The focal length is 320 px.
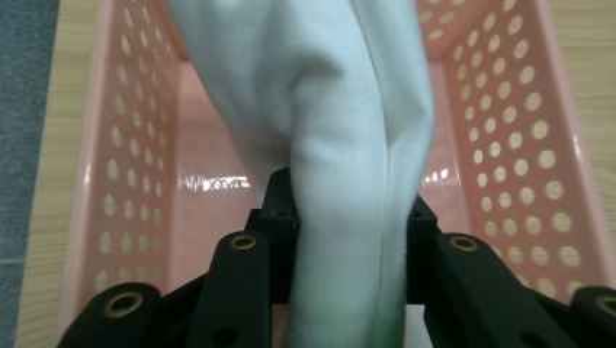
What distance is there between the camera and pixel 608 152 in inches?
9.17

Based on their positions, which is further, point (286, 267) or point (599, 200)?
point (599, 200)

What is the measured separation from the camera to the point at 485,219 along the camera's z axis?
0.632ft

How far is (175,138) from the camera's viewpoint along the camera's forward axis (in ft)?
0.676

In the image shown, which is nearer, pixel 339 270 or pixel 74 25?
pixel 339 270

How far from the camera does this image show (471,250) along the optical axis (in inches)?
2.75

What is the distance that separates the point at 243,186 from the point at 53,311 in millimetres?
129

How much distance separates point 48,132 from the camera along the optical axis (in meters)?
0.204

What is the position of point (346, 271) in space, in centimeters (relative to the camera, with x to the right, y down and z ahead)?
(0.8, 2.0, 6.5)

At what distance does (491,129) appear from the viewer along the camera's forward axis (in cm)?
18.6

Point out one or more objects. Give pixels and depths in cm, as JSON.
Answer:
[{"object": "white cloth", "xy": [342, 145], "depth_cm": 6.9}]

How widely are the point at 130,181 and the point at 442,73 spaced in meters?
0.217

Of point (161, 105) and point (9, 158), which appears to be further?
point (9, 158)

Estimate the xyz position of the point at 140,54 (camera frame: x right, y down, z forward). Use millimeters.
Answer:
(-85, -61, 159)

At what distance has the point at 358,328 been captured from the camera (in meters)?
0.064

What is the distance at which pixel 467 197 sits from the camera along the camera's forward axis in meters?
0.210

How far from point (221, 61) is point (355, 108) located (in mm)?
39

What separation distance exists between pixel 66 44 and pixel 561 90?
0.301 m
